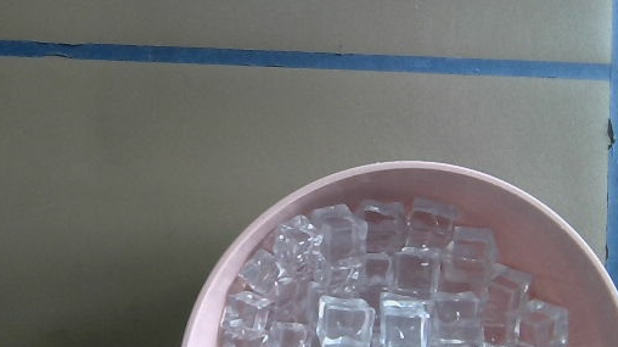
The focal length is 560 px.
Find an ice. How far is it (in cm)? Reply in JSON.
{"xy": [543, 322], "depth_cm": 28.3}
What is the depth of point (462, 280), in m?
0.295
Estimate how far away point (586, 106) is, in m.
0.348
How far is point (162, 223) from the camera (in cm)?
34.5
